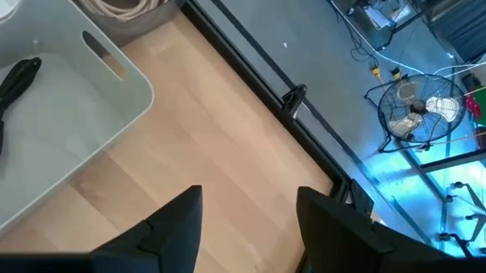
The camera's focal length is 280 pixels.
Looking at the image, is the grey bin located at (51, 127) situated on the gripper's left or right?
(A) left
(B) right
A
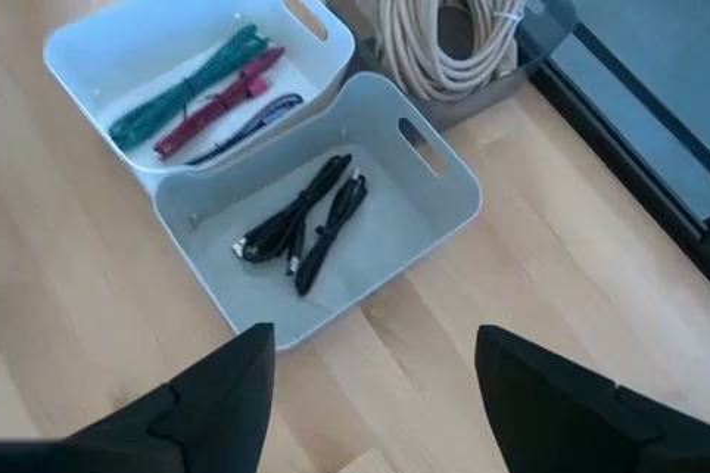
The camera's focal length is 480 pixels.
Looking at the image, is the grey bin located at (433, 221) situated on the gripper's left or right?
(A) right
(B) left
A
